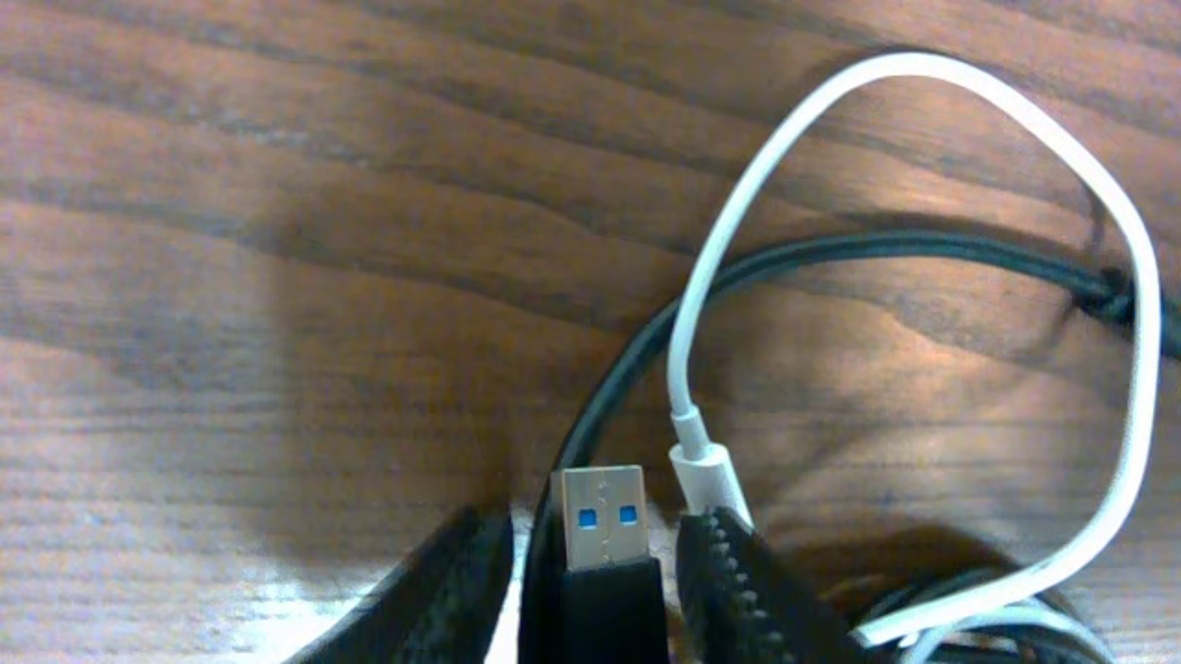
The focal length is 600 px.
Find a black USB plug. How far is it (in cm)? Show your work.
Pixel: (600, 543)
Edge pixels: (566, 569), (656, 563)
Size in the image = sqrt((656 - 566)^2 + (569 - 563)^2) = 90 px
Real size: about 1.3 cm
Distance = focal length * real size / size in the image = 600 * 1.3 / 90 = 8.7 cm
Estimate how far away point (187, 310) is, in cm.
8.4
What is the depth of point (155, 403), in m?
0.085
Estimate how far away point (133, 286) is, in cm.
8.2
